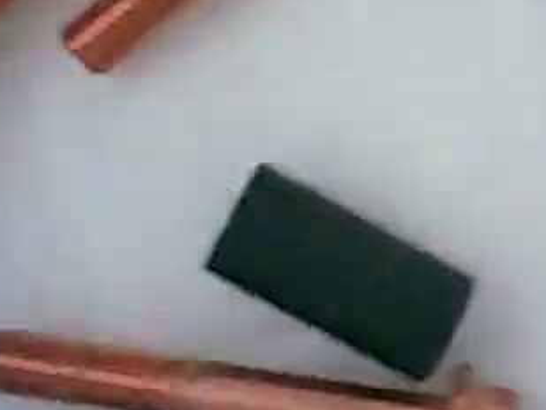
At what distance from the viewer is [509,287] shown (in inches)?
9.57

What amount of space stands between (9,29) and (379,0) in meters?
0.110

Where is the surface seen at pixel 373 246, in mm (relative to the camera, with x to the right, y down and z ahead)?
(26, 10, 210)

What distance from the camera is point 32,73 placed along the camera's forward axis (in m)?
0.233

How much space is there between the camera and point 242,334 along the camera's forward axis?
0.243m

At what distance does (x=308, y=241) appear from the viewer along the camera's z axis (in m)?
0.209

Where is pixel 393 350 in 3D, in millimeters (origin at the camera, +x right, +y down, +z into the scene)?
(31, 37, 213)

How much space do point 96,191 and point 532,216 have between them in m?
0.129

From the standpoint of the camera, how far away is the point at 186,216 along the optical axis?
0.786 ft

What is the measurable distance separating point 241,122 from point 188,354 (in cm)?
7.0

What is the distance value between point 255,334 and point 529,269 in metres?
0.083

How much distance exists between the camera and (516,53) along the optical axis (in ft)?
0.778

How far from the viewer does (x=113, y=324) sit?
24.2 centimetres

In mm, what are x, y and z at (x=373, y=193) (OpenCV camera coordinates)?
(30, -4, 240)

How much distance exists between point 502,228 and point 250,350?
83mm

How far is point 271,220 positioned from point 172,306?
0.170 ft

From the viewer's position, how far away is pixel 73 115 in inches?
9.26

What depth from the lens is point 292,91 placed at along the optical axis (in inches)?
9.31
